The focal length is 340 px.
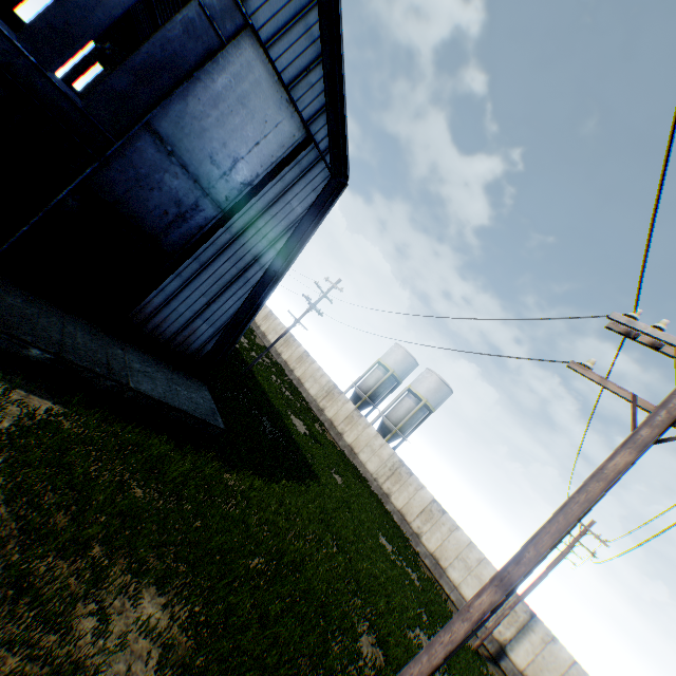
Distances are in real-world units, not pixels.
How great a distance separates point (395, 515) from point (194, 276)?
24012 mm

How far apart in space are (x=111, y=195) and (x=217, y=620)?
12.2 metres

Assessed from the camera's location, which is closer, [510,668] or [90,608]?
[90,608]

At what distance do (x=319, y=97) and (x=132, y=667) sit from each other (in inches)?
639

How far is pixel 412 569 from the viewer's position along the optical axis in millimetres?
20969

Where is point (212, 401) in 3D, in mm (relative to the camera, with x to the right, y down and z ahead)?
(-5555, 2836, 15000)

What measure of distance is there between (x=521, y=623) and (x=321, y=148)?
28793 mm

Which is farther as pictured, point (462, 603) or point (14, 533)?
point (462, 603)

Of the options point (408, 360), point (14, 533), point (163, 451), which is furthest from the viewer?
point (408, 360)

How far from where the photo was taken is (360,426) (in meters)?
32.8

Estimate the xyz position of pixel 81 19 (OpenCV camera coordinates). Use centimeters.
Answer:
(-646, -803, 852)

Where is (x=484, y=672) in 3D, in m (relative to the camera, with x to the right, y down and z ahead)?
(7.27, 16.61, 16.80)

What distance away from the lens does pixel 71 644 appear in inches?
202

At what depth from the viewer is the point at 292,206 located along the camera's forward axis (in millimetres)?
14133

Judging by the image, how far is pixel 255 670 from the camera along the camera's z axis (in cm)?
683

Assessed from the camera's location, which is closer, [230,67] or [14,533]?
[14,533]

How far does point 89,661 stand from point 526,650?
82.5 feet

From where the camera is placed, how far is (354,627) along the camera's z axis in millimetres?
11367

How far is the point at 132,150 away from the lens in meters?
10.5

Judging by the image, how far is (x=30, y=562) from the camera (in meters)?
5.24

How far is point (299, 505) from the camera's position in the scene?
1481cm

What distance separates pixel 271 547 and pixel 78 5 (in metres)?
15.9

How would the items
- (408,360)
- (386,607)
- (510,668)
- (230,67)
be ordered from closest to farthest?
(230,67) < (386,607) < (510,668) < (408,360)
